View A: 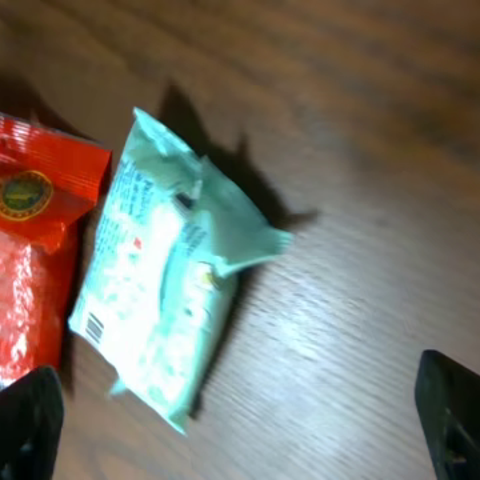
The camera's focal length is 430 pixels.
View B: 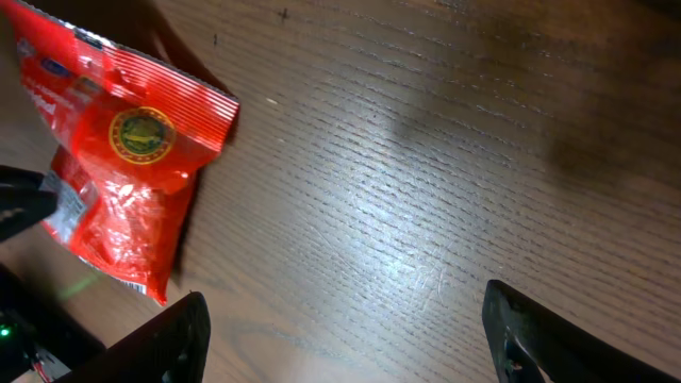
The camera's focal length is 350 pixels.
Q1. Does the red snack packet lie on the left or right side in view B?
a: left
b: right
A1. a

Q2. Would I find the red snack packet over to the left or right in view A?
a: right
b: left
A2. b

